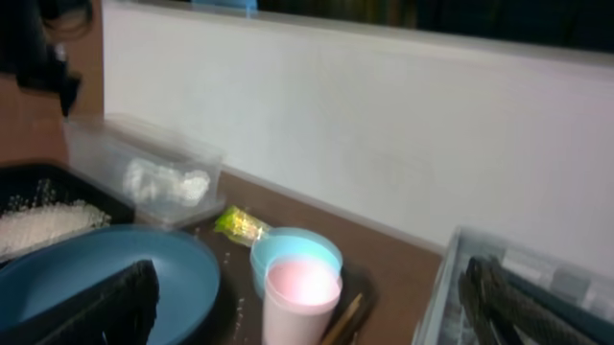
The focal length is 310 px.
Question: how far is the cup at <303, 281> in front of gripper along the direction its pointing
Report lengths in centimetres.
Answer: Depth-wise, along the approach, the cup at <303, 281> lies in front of the fingers by 18.3 centimetres.

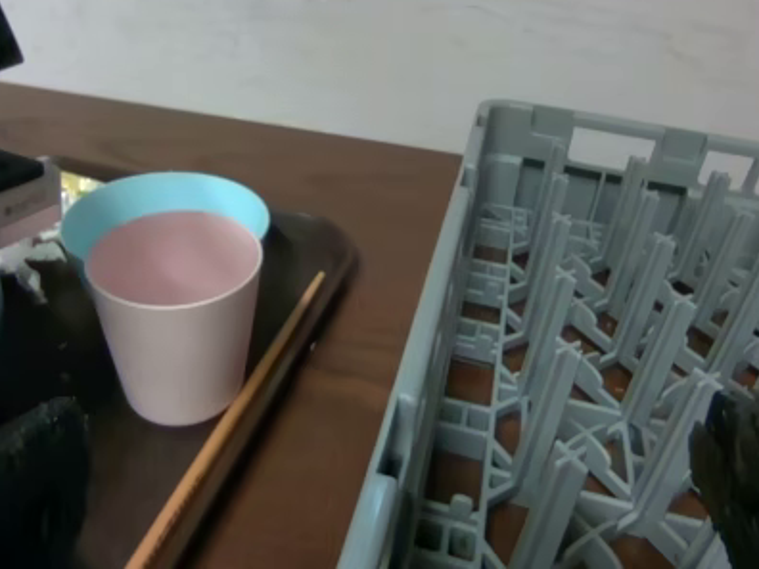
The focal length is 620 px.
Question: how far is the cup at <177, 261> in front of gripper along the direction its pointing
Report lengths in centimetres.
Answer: Depth-wise, along the approach, the cup at <177, 261> lies in front of the fingers by 19.7 centimetres.

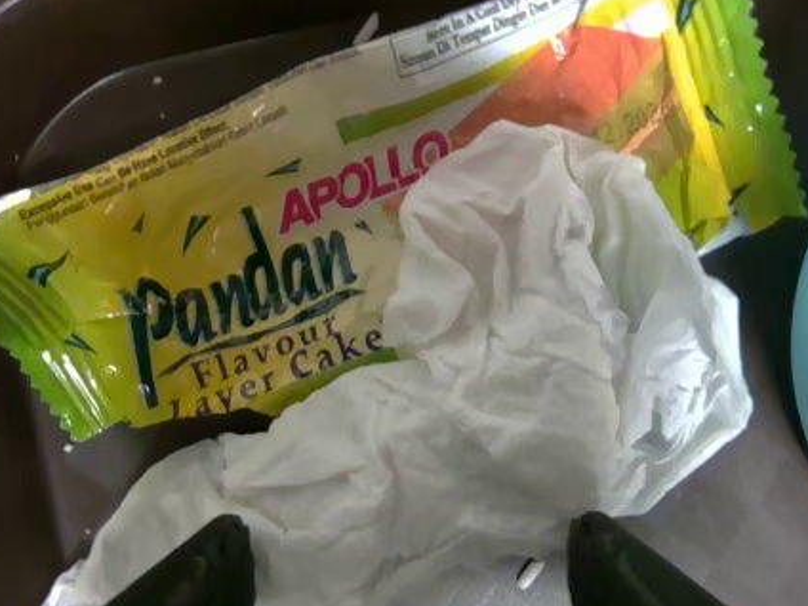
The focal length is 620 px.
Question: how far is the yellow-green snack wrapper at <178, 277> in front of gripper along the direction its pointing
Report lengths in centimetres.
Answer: Depth-wise, along the approach, the yellow-green snack wrapper at <178, 277> lies in front of the fingers by 2.3 centimetres.

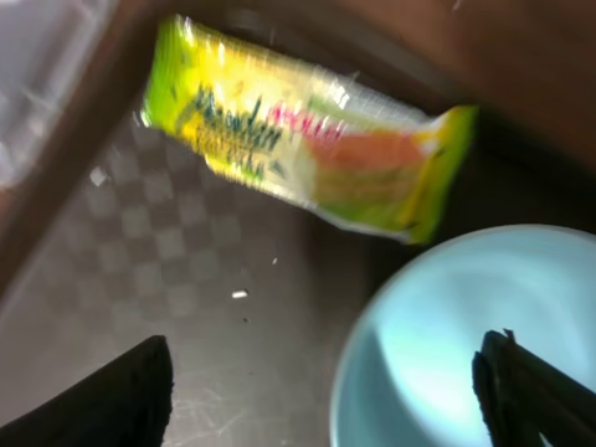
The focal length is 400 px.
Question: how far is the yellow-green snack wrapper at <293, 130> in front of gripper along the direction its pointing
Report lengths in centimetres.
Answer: Depth-wise, along the approach, the yellow-green snack wrapper at <293, 130> lies in front of the fingers by 8.7 centimetres.

